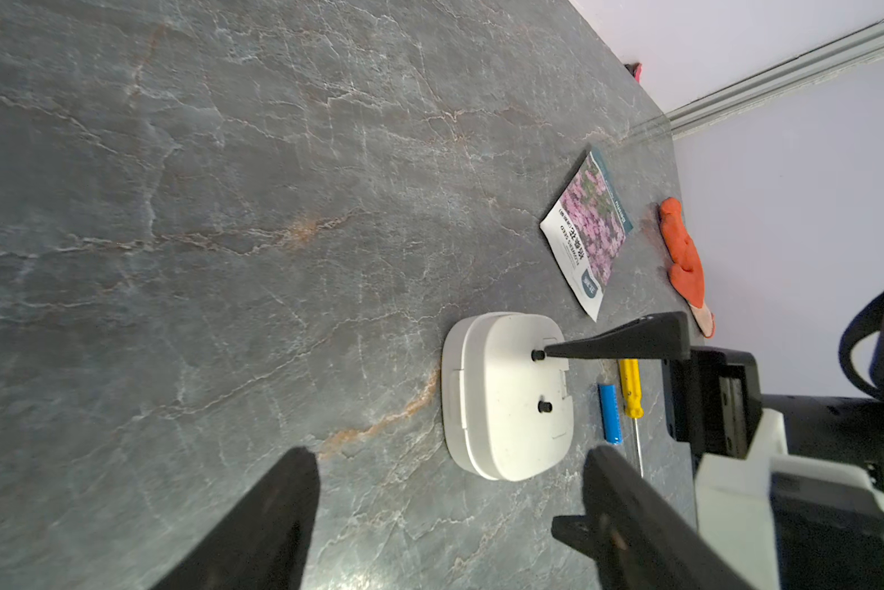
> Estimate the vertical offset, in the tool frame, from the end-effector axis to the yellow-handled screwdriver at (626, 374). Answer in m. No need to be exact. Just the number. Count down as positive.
0.19
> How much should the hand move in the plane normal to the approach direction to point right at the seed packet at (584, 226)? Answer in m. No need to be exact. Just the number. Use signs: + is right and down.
0.14, 0.07
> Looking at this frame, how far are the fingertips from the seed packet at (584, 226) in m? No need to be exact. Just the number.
0.33
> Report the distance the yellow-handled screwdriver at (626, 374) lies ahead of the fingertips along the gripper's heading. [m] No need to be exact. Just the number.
0.23
